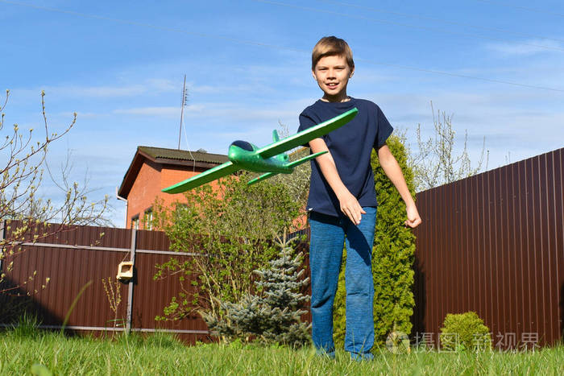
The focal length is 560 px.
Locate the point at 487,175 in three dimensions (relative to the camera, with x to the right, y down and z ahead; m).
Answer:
(2.36, -0.15, 6.51)

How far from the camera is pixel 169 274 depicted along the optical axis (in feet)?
32.9

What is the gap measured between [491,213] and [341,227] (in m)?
4.04

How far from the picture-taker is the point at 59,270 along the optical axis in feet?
31.5

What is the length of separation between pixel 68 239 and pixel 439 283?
625cm

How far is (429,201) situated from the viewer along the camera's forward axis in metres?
7.43

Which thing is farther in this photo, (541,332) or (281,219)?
(281,219)

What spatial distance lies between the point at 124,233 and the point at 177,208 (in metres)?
1.03

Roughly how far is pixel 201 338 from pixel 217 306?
0.81 m

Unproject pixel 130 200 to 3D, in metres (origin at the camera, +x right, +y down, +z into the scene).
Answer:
(-5.81, 0.49, 21.59)

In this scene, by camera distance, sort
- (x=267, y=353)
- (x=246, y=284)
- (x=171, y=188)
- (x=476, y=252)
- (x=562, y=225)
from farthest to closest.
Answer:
(x=246, y=284), (x=476, y=252), (x=562, y=225), (x=267, y=353), (x=171, y=188)

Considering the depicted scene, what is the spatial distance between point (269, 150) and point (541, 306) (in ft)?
16.3

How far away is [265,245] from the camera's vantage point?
9.55 m

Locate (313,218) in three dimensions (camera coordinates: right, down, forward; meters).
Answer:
(0.16, 0.16, 2.96)

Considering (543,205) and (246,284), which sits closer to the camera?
(543,205)

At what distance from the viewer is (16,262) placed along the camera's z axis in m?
9.34

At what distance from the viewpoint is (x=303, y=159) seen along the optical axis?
71.9 inches

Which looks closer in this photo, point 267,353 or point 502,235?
point 267,353

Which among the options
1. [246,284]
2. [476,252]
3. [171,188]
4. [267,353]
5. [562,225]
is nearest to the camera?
[171,188]

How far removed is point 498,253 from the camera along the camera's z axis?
625 cm

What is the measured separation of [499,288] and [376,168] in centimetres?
198

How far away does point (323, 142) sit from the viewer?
2.80m

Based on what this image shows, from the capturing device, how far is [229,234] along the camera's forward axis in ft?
31.7
